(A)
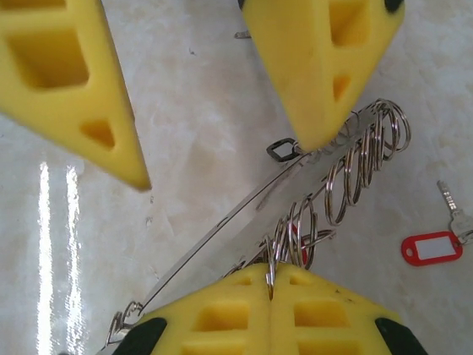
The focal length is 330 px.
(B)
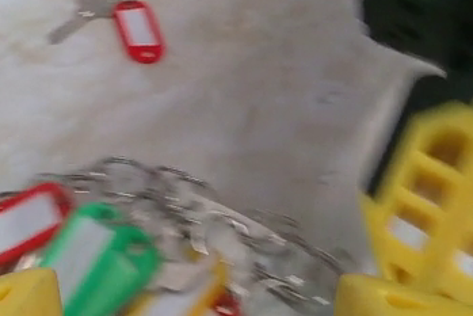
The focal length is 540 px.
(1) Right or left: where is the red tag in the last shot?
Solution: left
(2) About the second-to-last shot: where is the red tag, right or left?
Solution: right
